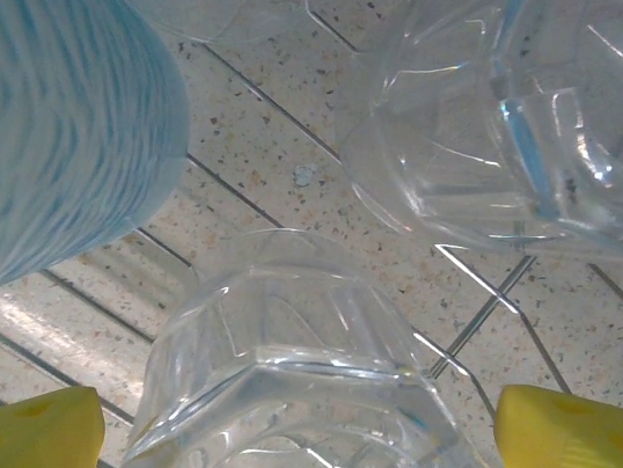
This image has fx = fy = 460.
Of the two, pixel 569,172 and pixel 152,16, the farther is pixel 152,16.
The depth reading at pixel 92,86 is 6.7 centimeters.
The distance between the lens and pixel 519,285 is 20.1 centimeters.
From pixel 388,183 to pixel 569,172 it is 11.1 centimeters.
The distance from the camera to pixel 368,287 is 19.0 centimeters.
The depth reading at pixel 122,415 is 18.4 centimeters.
